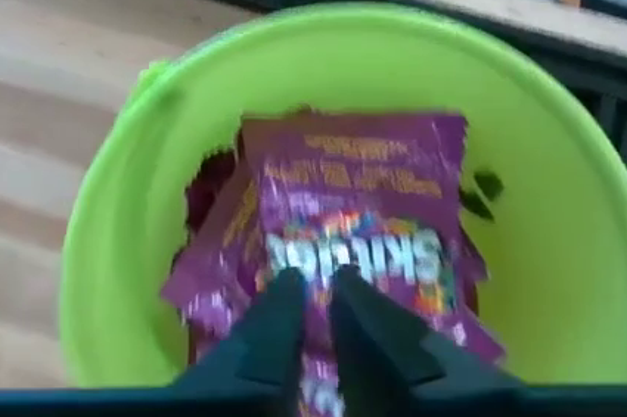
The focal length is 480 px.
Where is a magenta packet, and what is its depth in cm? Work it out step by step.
Position in the image: (357, 176)
Endpoints: (264, 233), (459, 230)
Apparent span = sqrt((459 - 264)**2 + (233 - 230)**2) = 195 px
Physical span ~ 6.3 cm
Depth = focal length * physical span / apparent span = 480 * 6.3 / 195 = 15.5 cm
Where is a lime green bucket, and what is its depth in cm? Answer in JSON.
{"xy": [353, 56], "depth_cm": 12.9}
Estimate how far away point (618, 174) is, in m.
0.115
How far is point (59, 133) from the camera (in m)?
0.239
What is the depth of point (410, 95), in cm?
14.2
